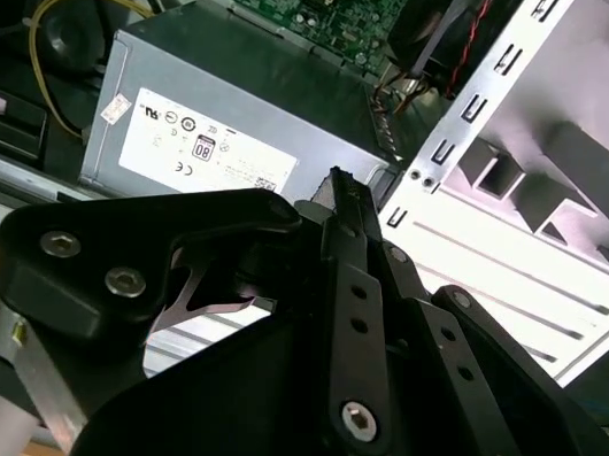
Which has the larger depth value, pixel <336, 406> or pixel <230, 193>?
pixel <230, 193>
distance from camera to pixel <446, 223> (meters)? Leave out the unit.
0.414
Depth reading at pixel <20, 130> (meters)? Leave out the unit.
0.220
